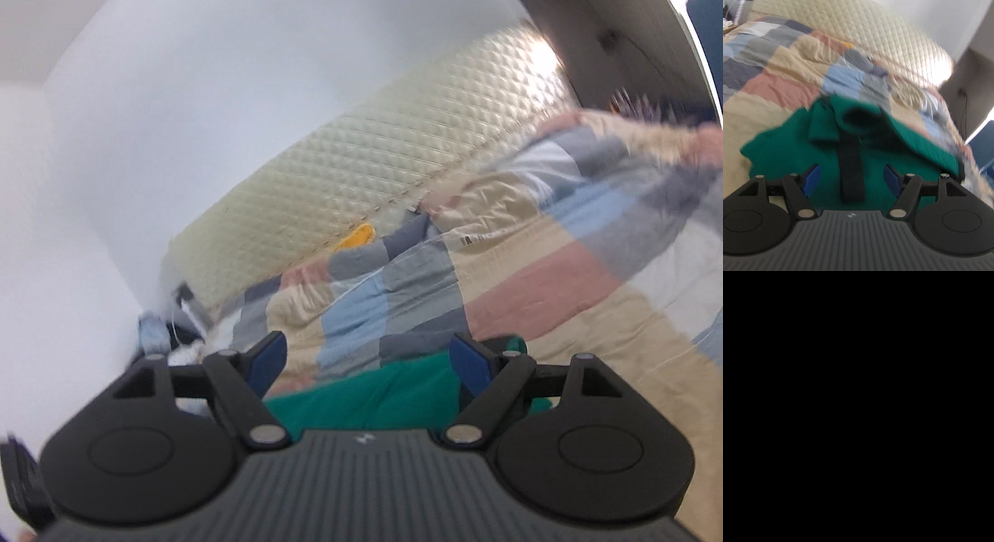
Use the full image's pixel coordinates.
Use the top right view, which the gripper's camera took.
| camera-to-point (749, 20) distance | 70 centimeters. |
| the blanket at (755, 83) or point (896, 12) nearer camera | The blanket at (755, 83). |
| depth at point (909, 31) | 99 centimeters. |
